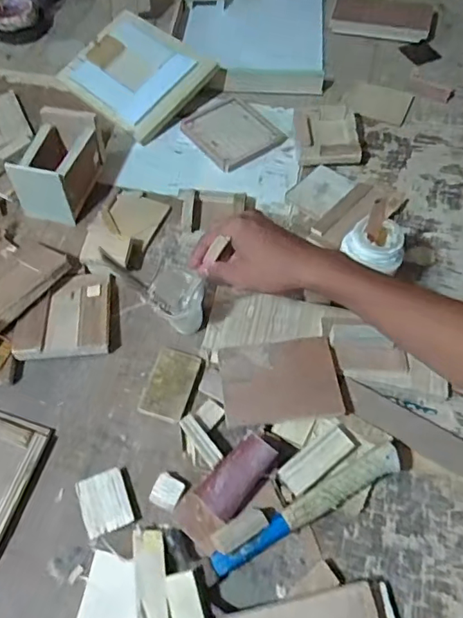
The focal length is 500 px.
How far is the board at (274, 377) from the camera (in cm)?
63.9
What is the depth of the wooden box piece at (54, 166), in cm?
84.8
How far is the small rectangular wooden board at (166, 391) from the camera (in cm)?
66.9
